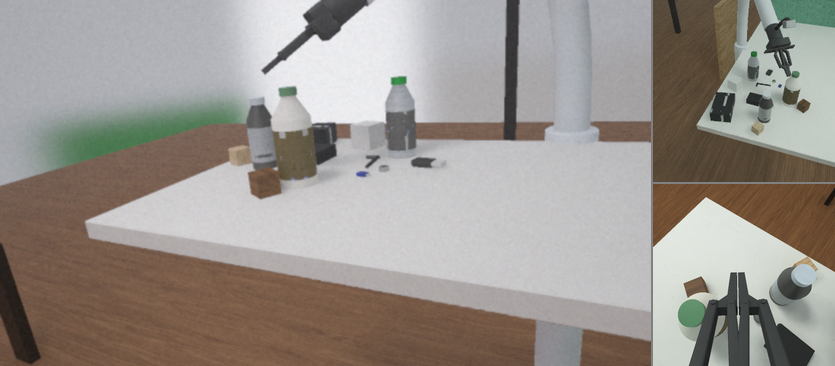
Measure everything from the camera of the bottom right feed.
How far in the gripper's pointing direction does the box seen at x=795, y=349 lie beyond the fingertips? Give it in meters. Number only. 0.015
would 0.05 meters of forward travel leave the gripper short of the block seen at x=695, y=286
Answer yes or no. Yes
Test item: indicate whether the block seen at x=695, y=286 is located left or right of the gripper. left
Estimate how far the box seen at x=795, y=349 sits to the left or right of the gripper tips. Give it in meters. right: 0.103
